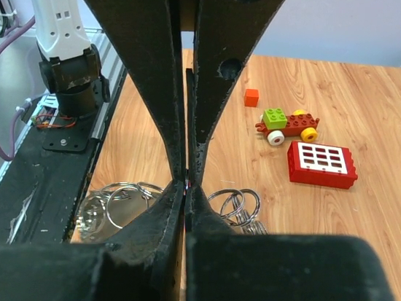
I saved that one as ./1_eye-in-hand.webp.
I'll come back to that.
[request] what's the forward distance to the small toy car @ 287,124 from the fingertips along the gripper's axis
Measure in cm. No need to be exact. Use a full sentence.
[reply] Along the gripper's pointing direction, the small toy car @ 287,124 lies ahead of the fingertips by 31 cm.
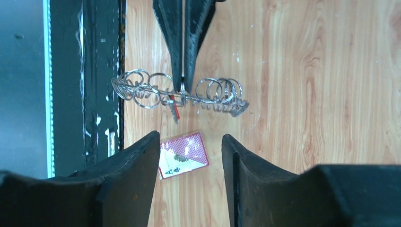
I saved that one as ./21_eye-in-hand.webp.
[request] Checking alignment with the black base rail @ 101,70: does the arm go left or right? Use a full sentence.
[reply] With the gripper as reference, the black base rail @ 101,70 sits to the left.
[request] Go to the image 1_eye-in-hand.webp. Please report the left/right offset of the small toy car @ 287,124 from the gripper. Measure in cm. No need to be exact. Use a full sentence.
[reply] The lateral move that lines the hand up with the small toy car @ 287,124 is 16 cm to the right.
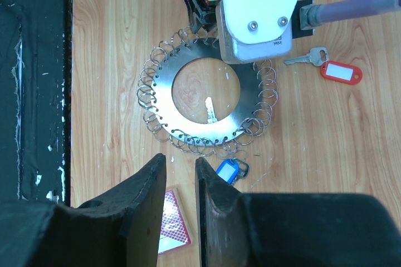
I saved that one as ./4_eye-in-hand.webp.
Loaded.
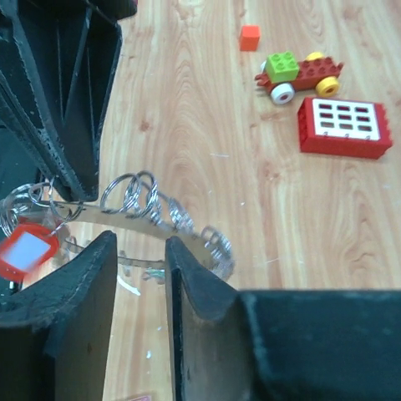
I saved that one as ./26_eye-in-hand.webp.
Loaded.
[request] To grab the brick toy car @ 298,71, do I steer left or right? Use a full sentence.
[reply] The brick toy car @ 298,71 is positioned to the gripper's right.
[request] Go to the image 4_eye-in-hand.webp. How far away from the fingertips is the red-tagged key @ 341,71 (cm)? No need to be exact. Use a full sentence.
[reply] From the fingertips, the distance to the red-tagged key @ 341,71 comes to 25 cm.
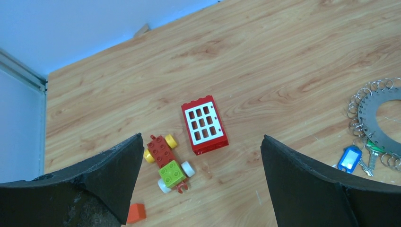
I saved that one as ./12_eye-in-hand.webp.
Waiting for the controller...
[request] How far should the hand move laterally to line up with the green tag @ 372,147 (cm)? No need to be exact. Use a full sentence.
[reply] Laterally, the green tag @ 372,147 lies away from the gripper tips by 27 cm to the right.
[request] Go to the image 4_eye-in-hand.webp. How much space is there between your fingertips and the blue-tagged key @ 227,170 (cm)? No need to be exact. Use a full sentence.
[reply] The gap from the gripper tips to the blue-tagged key @ 227,170 is around 15 cm.
